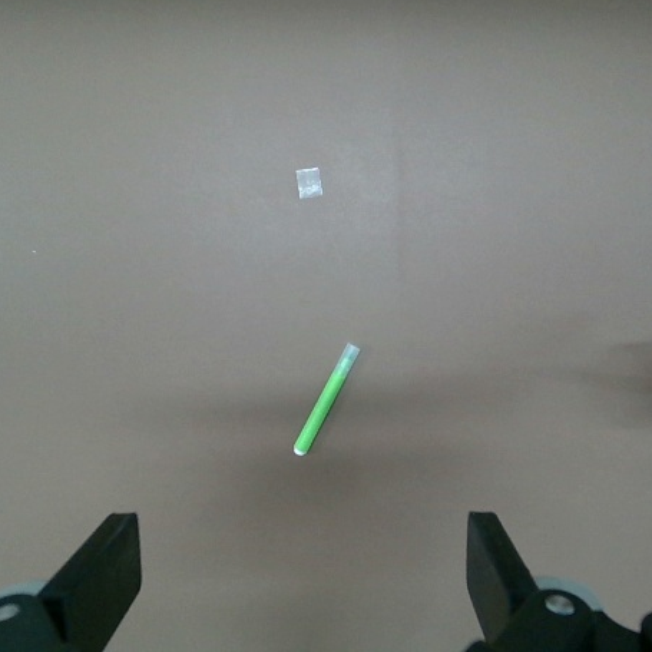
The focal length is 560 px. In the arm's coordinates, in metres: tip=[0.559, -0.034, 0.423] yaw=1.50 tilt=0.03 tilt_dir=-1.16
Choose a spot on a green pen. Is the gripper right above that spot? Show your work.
Green pen: pixel (326, 400)
Going straight down, the gripper lands at: (340, 332)
Gap right in the picture ≈ -0.017 m
Gap up in the picture ≈ -0.070 m
Picture right, in the arm's axes = (cos(yaw), sin(yaw)) = (cos(1.50), sin(1.50)) = (0.071, 0.997)
Picture up, in the arm's axes = (-sin(yaw), cos(yaw)) = (-0.997, 0.071)
Move = gap right × picture right + gap up × picture up = -0.017 × (0.071, 0.997) + (-0.070) × (-0.997, 0.071) = (0.069, -0.022) m
New position = tip + move = (0.559, -0.034) + (0.069, -0.022) = (0.628, -0.056) m
Distance to move = √(0.069² + (-0.022)²) = 0.072 m
Lined up (within 0.02 m)? 0.072 ≥ 0.02, so no
